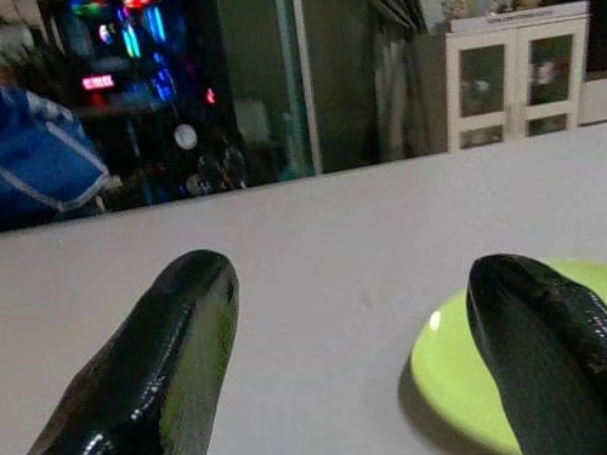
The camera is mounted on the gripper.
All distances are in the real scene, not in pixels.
What distance separates point <398, 391> from point <373, 266>?
approximately 0.176 m
Find which of point <373, 266> and point <376, 381> lies farther from the camera.
point <373, 266>
Point <398, 391> vs point <103, 168>: is the first one nearer the camera? True or false?
true
Depth of point <356, 326> from the viewer?
approximately 0.362 m
Where along the depth axis is point <13, 153>, counting from the camera?
approximately 0.819 m
Where along the depth axis is point <531, 442>, counting from the camera?
approximately 0.079 m
Kindly provide the distance between point <103, 168> and point <13, 153>.
approximately 0.136 m
